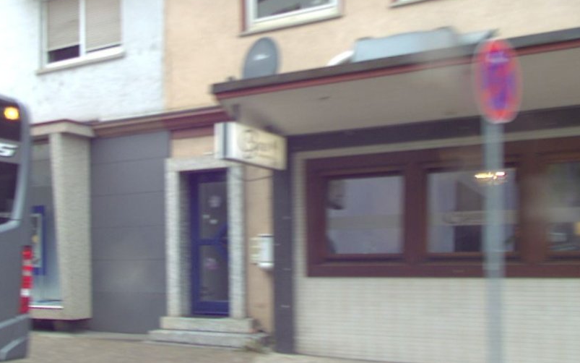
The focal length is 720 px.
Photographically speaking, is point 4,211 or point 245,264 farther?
point 245,264

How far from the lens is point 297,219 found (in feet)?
30.3

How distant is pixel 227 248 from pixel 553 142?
4.55 metres

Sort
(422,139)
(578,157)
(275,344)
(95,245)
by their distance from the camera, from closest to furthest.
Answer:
1. (578,157)
2. (422,139)
3. (275,344)
4. (95,245)

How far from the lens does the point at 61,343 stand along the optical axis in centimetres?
998

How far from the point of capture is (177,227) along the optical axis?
1052 centimetres

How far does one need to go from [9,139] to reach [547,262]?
5704 mm

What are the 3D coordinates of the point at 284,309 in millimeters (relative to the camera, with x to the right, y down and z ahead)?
(-94, 1577, 9091)

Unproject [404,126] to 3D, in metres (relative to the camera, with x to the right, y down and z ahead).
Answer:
(1.30, -0.61, 8.69)

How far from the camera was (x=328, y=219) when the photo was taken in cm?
922

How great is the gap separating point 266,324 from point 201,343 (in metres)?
0.93

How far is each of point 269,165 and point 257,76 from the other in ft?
7.34

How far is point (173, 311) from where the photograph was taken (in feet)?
34.1

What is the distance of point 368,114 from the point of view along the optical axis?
27.9ft

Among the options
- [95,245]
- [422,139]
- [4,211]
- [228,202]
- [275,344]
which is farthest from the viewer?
[95,245]

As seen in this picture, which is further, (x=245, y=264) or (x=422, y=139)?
(x=245, y=264)

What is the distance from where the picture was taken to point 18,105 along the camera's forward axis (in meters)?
7.01

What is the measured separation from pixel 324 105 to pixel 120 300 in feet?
15.7

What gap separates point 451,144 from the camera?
8489 millimetres

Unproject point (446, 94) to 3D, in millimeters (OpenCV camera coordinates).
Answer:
(1603, -875, 7894)

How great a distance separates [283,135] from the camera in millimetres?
9220

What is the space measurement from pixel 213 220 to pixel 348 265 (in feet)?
10.6
